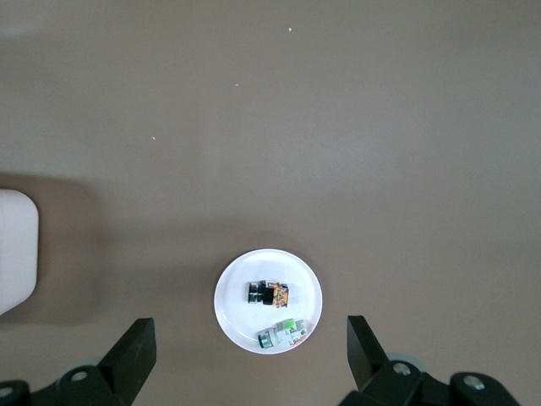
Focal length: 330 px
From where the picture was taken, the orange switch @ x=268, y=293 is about 54 cm away.
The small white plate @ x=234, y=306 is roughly 19 cm across.
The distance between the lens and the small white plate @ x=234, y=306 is 57 cm.
